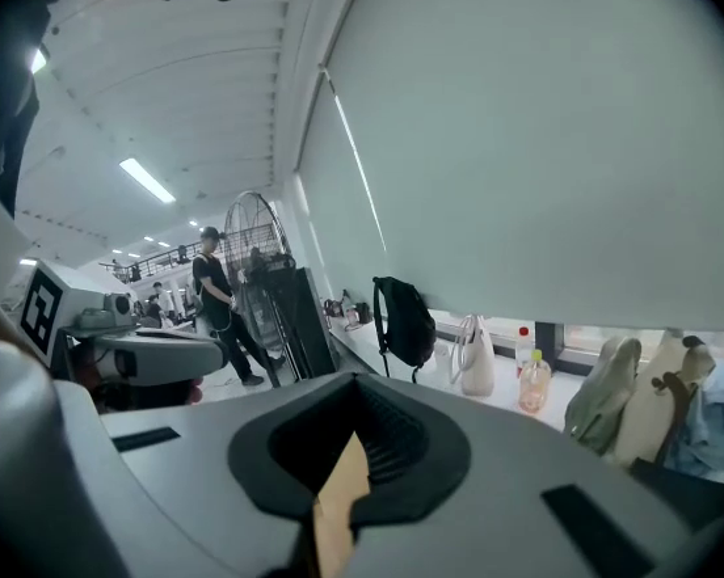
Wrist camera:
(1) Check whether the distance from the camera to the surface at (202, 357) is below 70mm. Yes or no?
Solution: no
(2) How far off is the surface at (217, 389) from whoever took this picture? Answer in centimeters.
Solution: I'd say 189.4cm.
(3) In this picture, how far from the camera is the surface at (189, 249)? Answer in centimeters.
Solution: I'd say 333.0cm.
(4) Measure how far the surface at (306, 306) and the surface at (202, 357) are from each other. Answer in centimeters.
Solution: Approximately 170.6cm.
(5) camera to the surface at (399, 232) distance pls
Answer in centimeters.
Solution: Looks like 107.2cm.
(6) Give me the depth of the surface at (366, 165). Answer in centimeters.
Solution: Maybe 111.4cm.
